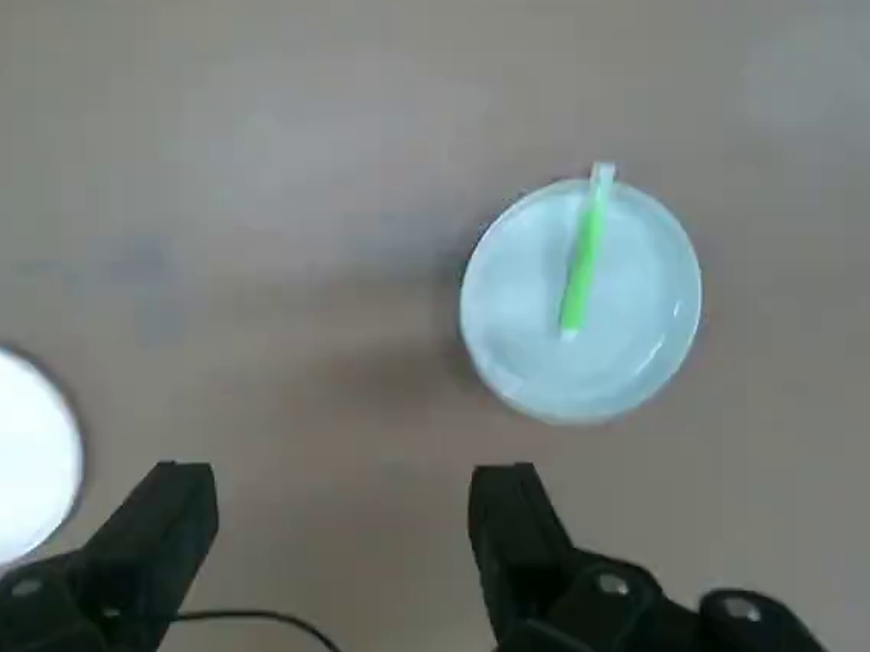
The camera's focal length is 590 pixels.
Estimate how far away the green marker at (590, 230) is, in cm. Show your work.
True size ≈ 13.3 cm
Edge pixels: (567, 335), (606, 162)
Size in pixels = √((606 - 567)² + (335 - 162)²) = 177 px
Distance = focal length · true size / size in pixels = 590 · 13.3 / 177 = 44.3 cm
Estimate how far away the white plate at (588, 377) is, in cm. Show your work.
True size ≈ 18.5 cm
Edge pixels: (461, 301), (700, 301)
Size in pixels = 700 - 461 = 239 px
Distance = focal length · true size / size in pixels = 590 · 18.5 / 239 = 45.7 cm
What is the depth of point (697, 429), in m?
0.483
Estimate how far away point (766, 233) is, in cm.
46.5
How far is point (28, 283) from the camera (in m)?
0.459
